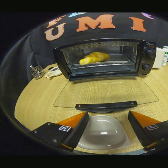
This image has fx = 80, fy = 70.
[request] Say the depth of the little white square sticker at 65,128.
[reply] 83 mm
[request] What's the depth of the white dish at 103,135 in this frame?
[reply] 124 mm
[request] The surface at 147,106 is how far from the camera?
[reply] 147 mm
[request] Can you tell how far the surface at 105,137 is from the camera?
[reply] 118 mm
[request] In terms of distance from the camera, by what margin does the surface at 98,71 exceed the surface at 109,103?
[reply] 149 mm
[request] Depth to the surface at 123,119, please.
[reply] 148 mm
